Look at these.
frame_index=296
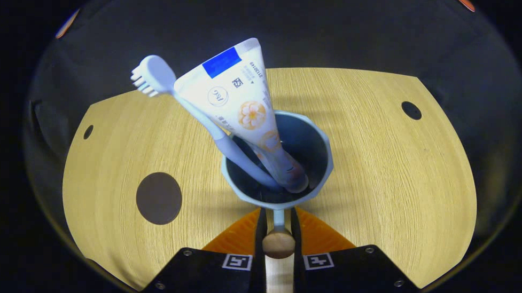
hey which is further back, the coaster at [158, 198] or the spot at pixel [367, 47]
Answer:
spot at pixel [367, 47]
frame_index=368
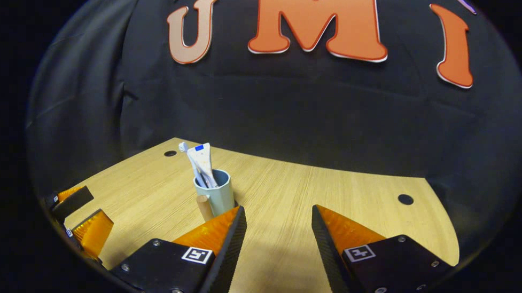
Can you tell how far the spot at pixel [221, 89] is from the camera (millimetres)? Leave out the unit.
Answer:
509
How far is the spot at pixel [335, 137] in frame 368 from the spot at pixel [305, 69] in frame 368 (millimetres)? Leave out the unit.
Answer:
218
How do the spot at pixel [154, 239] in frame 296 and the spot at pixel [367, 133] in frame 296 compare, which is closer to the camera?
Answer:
spot at pixel [154, 239] in frame 296
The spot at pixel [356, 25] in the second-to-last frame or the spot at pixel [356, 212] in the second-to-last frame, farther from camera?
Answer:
spot at pixel [356, 25] in the second-to-last frame
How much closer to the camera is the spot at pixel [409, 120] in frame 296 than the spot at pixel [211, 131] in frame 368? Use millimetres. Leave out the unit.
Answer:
371
